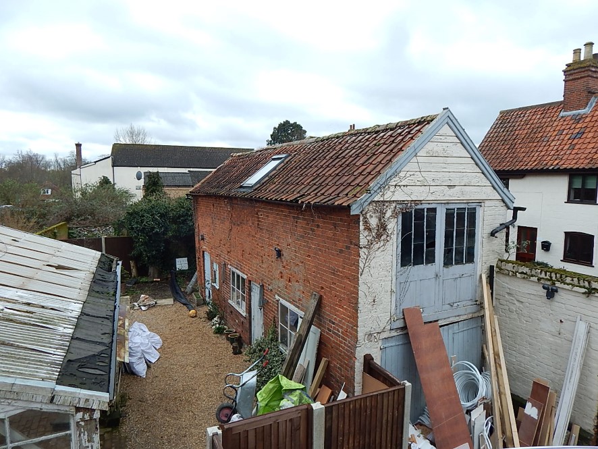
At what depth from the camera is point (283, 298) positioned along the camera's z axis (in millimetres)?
8648

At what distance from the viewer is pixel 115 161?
38.6 metres

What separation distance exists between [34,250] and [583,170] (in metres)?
16.8

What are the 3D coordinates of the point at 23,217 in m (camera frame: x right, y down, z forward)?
(-14.32, -0.35, 19.67)

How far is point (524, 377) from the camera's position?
766 centimetres

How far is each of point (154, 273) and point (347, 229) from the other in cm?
1497

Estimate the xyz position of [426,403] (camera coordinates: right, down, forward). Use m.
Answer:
(2.21, 3.10, 6.55)

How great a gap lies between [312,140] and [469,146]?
4445mm

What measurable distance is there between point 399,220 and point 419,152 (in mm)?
1262

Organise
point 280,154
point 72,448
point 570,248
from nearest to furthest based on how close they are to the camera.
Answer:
1. point 72,448
2. point 280,154
3. point 570,248

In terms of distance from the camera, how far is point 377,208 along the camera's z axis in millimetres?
6352

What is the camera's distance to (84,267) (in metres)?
10.1

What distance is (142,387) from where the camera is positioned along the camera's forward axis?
9.23 meters

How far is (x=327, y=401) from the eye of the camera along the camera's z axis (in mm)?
6961

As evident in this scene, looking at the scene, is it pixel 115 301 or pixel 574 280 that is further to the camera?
pixel 115 301

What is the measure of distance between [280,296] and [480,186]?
487cm

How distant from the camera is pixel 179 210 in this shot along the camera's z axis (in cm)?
1850

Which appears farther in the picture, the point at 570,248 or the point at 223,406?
the point at 570,248

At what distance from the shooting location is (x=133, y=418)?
799 centimetres

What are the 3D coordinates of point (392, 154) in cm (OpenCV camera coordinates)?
(165, -123, 668)

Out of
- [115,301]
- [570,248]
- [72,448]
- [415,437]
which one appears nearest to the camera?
[72,448]

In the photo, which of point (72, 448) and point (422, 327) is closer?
point (72, 448)

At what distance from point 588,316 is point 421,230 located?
3154 millimetres
